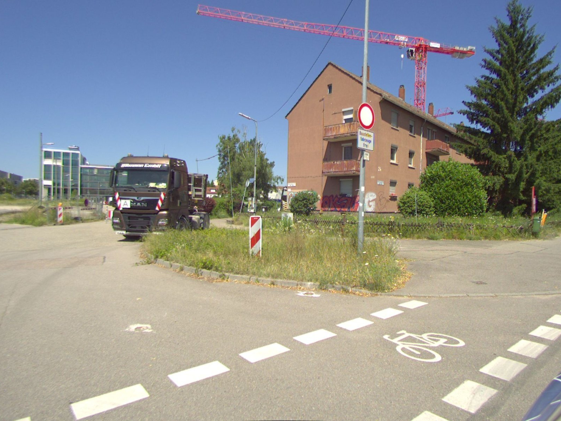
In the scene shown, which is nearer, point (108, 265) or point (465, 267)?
point (465, 267)

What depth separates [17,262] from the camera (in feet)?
30.0

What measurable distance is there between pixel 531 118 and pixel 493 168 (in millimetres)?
4261

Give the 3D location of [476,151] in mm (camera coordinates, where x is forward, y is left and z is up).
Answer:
(29926, -17055, 4922)

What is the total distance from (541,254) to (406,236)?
6084 millimetres

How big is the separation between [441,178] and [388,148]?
5686 millimetres

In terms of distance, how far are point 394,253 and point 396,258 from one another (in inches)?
60.0

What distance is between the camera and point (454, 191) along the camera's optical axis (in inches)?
995

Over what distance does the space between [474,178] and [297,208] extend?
44.3 feet

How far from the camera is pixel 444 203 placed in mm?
25538

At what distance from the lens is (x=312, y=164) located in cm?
2984

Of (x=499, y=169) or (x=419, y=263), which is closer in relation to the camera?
(x=419, y=263)

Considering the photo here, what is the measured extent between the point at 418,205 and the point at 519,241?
9.33 metres

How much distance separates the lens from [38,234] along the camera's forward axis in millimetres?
16095

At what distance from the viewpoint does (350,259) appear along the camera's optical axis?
21.6ft

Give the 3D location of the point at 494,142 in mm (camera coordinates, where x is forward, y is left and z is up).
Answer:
(28555, -17802, 5384)

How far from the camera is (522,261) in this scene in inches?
346

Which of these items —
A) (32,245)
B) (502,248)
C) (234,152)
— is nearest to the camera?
(502,248)

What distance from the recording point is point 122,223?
1365 cm

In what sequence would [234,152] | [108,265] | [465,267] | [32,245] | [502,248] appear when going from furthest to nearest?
[234,152] > [32,245] > [502,248] > [108,265] > [465,267]

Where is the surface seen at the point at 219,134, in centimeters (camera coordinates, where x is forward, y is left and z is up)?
(5322, 931, 1119)

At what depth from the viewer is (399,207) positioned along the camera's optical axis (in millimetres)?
23462

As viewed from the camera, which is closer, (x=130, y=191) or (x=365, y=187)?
(x=130, y=191)
